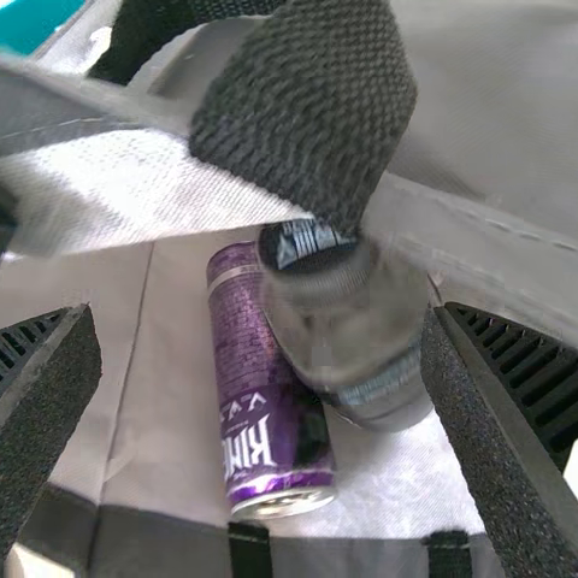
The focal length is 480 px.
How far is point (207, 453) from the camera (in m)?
0.24
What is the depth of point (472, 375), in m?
0.09
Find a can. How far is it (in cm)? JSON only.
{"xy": [277, 454], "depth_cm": 22.6}
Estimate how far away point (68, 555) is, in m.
0.19
